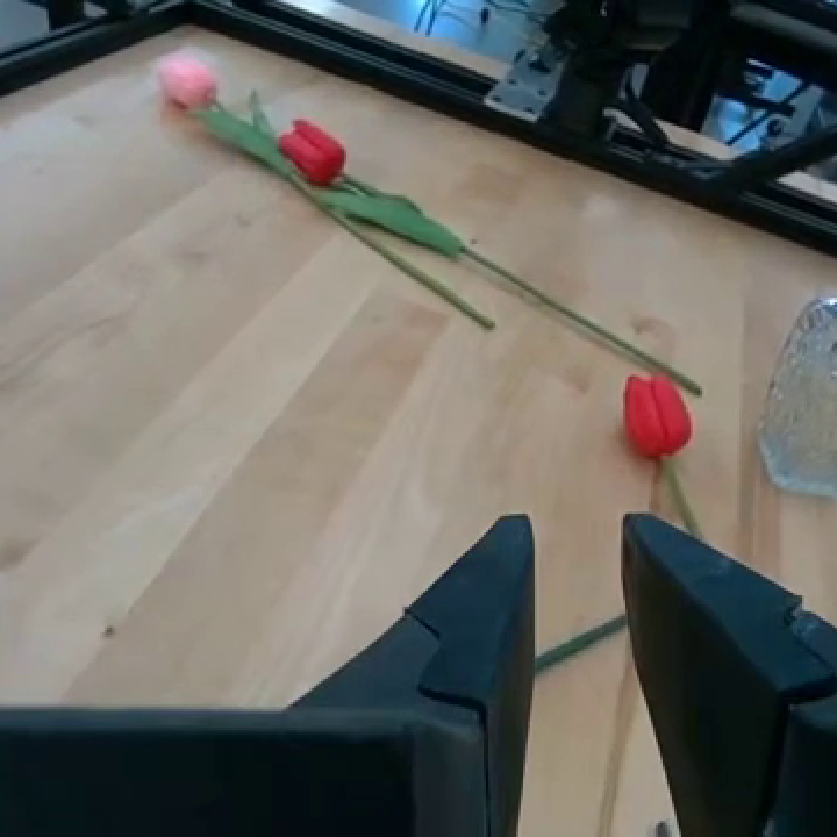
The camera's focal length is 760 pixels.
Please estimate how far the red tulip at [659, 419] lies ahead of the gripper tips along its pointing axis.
about 27.9cm

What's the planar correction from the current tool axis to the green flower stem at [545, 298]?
1.7cm right and 3.6cm down

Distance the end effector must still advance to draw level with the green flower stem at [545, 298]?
about 40.2cm

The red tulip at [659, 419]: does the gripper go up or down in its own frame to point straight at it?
down

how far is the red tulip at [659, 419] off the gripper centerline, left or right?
7.2cm right

